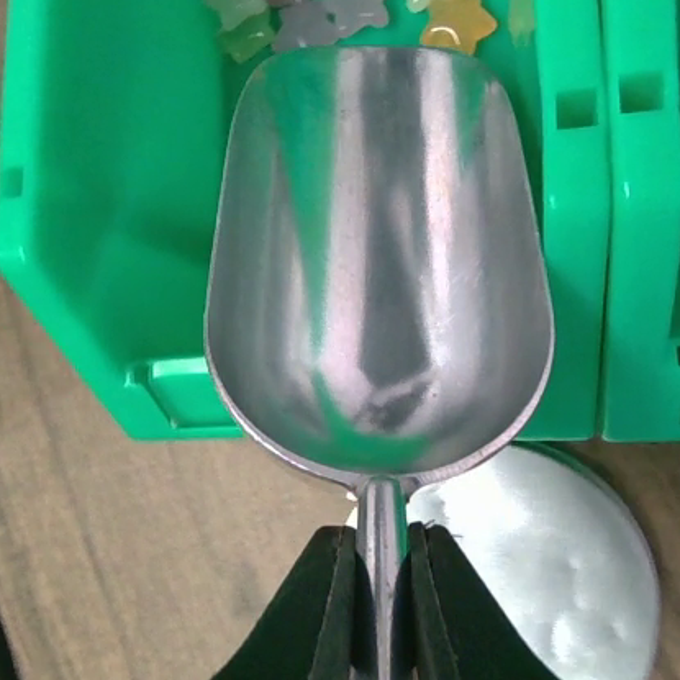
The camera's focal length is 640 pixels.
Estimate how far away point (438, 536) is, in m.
0.09
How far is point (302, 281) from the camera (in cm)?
11.7
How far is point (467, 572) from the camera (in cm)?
7.5
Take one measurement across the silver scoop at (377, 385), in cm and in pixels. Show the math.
Actual size ≈ 5.1 cm
Opposite edges: (217, 385), (543, 385)
Apparent size = 543 - 217 = 326 px
